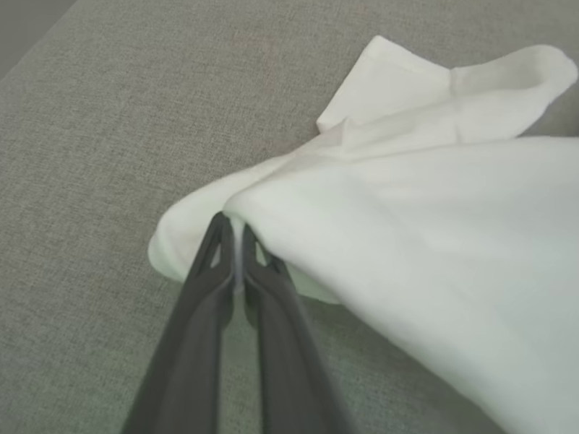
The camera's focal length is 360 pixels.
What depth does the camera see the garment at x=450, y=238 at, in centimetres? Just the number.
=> 16.7
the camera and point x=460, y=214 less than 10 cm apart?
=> No
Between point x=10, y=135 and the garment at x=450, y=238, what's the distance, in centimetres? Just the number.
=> 23.0
